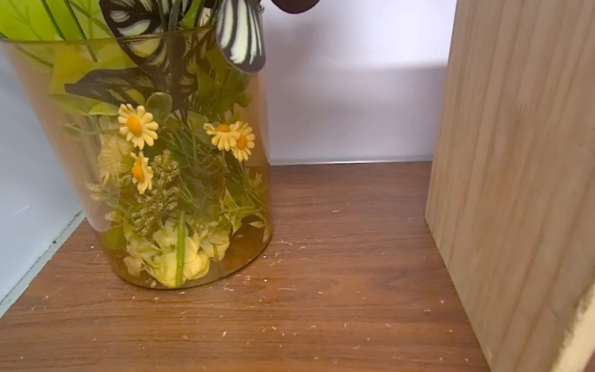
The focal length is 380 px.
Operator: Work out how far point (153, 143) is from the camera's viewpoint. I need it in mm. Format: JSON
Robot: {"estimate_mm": 246}
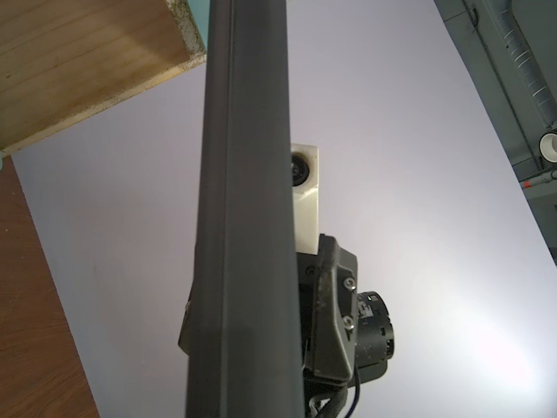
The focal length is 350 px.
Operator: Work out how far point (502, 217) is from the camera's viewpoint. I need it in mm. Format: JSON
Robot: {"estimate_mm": 738}
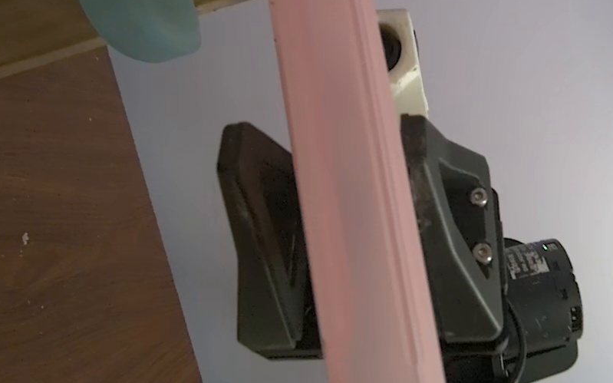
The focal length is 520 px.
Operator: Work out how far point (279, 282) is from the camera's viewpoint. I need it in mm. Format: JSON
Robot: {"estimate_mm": 161}
